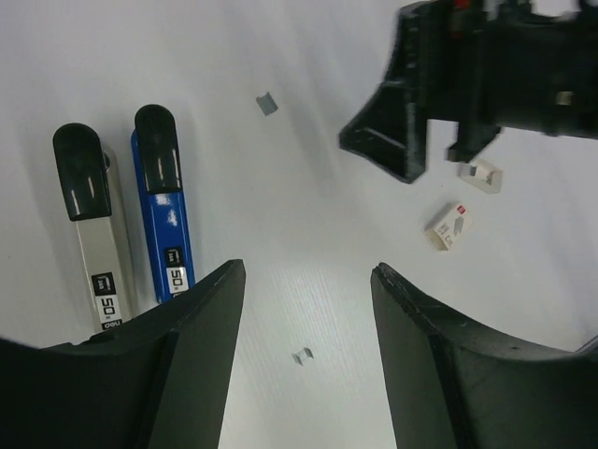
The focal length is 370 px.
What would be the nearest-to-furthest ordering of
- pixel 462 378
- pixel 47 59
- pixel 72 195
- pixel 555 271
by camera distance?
pixel 462 378
pixel 72 195
pixel 47 59
pixel 555 271

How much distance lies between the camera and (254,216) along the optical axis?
13.18 inches

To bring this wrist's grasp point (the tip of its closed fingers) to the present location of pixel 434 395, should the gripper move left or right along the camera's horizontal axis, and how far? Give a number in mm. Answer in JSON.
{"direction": "right", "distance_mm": 26}

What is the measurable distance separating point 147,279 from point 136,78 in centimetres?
17.2

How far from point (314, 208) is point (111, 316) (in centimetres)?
19.6

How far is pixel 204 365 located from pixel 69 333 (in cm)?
23.2

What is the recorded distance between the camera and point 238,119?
0.342m

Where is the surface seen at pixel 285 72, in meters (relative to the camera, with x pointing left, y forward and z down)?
(0.019, 0.367, -0.154)

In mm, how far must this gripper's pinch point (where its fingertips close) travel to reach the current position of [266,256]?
188

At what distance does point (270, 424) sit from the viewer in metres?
0.314

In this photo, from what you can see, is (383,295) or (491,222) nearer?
(383,295)

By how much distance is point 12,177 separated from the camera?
0.269 meters

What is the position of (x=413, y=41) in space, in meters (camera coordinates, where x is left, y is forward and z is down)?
(-0.057, 0.188, -0.095)

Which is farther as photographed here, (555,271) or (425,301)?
(555,271)

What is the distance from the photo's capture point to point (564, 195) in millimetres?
508

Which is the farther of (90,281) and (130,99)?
(130,99)

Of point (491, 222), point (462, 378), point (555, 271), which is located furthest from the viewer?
point (555, 271)

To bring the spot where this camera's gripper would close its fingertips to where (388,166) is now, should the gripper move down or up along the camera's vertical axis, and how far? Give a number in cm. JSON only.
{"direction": "up", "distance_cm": 5.9}

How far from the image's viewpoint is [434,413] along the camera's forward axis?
2.96 inches

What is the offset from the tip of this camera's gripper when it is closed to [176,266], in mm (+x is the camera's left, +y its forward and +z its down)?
(95, 118, 11)

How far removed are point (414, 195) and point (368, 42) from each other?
7.12 inches

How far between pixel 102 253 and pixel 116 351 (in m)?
0.213

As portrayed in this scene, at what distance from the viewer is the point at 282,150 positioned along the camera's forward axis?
354 mm

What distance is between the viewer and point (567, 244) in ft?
1.628

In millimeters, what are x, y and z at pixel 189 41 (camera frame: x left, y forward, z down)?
(106, 334, -169)

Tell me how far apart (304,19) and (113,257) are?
0.306 metres

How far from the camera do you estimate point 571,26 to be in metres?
0.184
